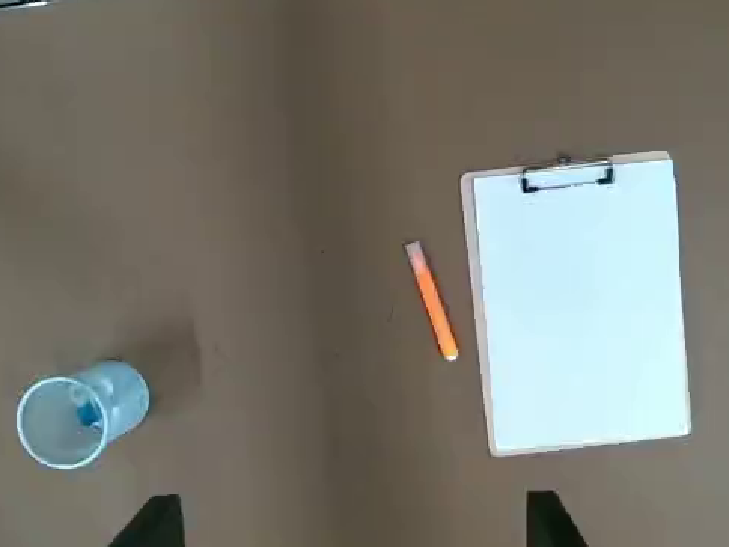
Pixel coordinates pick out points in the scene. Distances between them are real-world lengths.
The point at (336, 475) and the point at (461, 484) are 13.9 centimeters apart.
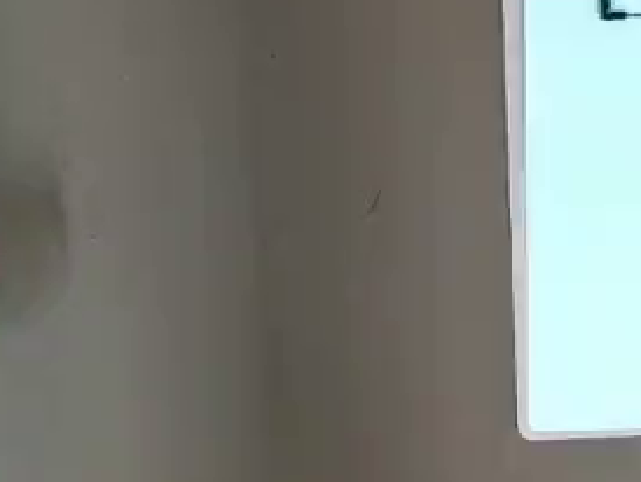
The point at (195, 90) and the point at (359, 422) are 24.9 centimeters apart.
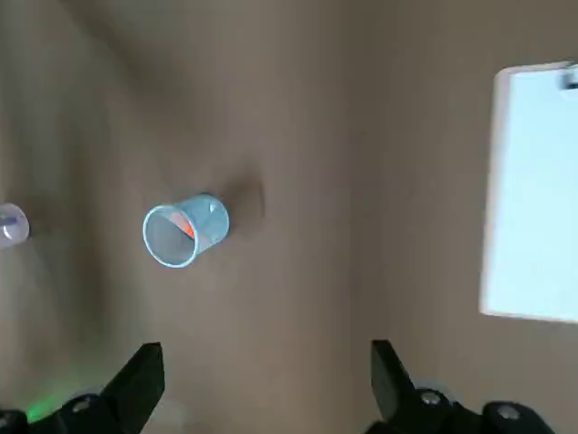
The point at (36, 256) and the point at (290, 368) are 57.4 centimeters apart.
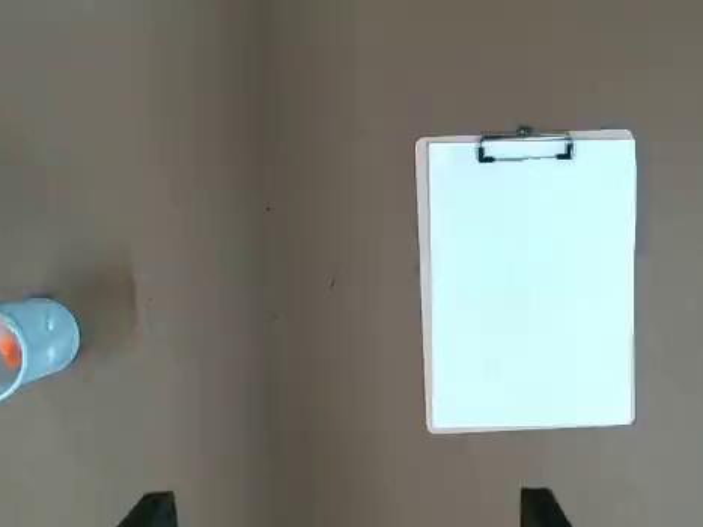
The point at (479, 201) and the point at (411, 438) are 26.0 centimeters apart.
